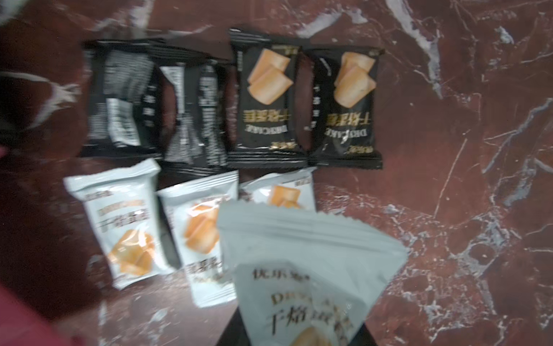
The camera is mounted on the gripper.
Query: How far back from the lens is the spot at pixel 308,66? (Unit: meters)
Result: 0.172 meters
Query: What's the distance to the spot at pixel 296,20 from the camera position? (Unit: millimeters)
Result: 169 millimeters
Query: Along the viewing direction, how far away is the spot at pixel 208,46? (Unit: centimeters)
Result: 17.5 centimeters
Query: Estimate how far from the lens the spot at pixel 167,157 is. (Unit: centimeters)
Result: 16.9 centimeters
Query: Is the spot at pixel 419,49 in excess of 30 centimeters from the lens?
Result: no
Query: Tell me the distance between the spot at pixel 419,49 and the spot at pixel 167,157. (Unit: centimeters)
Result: 19.0 centimeters
